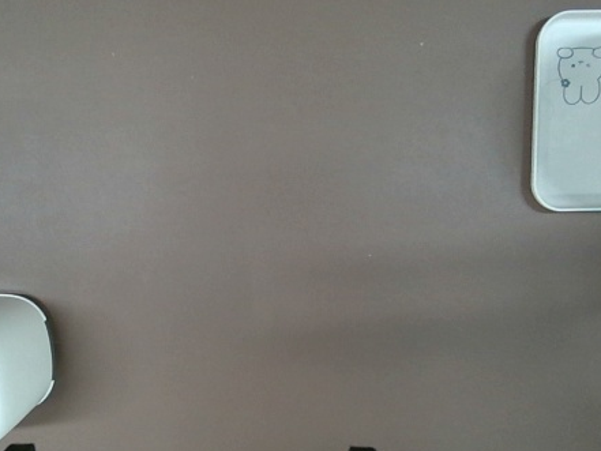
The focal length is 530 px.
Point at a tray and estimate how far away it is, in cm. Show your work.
Location: (594, 98)
Endpoints: (594, 11), (594, 210)
Size in pixels = 210 - 11 = 199 px
Real size: about 22.1 cm
Distance from the camera = focal length * real size / size in pixels = 530 * 22.1 / 199 = 58.9 cm
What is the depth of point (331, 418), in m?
0.633
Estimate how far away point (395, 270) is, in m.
0.616
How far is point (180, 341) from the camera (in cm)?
61.9
